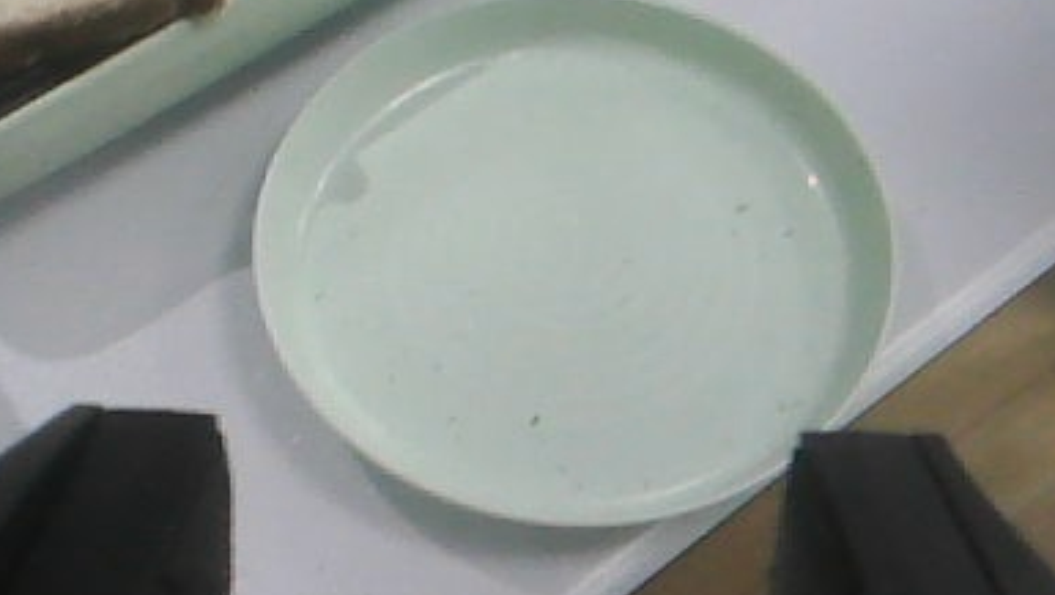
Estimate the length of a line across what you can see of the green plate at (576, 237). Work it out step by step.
True size ≈ 18.3 cm
Opposite edges: (256, 260), (891, 260)
Size in the image = 891 - 256 = 635 px
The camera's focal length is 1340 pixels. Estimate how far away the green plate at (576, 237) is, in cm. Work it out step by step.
Depth = focal length * true size / size in the image = 1340 * 18.3 / 635 = 38.6 cm
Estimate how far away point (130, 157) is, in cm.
42.8
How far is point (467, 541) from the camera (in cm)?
35.6
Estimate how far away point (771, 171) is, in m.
0.416
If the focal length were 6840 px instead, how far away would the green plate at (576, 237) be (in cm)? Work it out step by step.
Depth = focal length * true size / size in the image = 6840 * 18.3 / 635 = 197.1 cm
